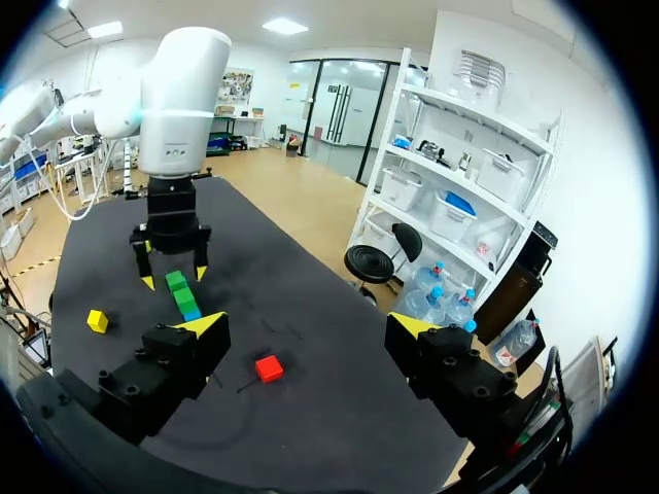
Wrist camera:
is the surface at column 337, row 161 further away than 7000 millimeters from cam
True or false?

false

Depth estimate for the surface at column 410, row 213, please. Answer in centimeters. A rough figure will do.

140 centimeters

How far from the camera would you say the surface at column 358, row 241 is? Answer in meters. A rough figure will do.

1.78 meters

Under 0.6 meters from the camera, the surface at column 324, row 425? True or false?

true

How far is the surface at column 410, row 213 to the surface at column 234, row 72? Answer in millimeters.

4071 millimeters

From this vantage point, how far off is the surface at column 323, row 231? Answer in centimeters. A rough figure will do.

210 centimeters

